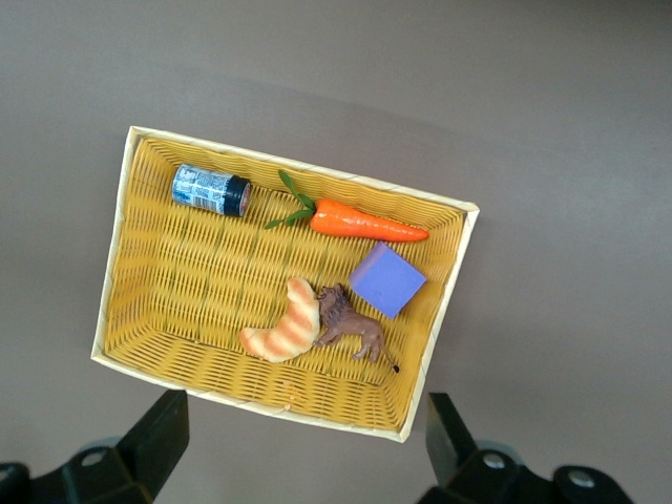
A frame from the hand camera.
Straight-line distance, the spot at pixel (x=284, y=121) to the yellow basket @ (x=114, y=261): 25.8 cm.
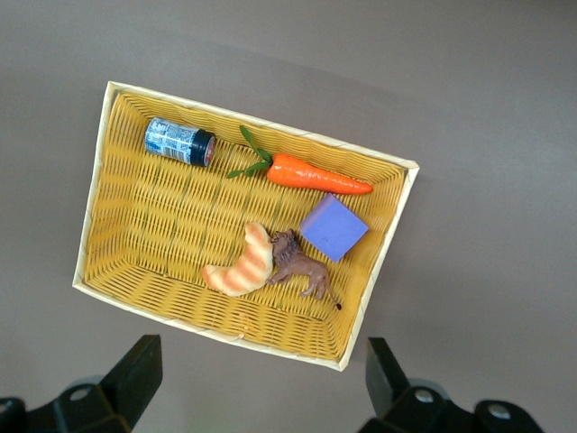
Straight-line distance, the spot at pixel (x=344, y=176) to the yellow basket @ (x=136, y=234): 31.5 cm.
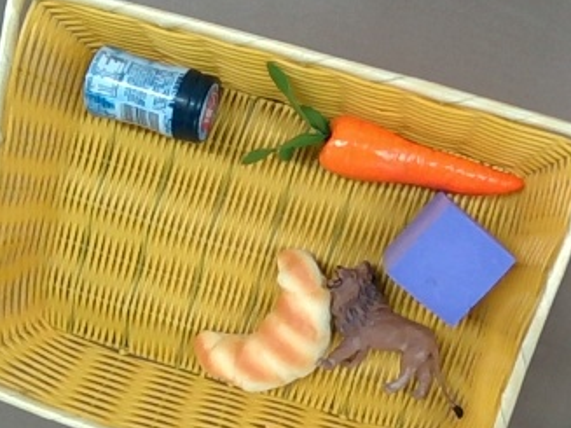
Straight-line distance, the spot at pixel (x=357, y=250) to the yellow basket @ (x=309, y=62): 14.8 cm.
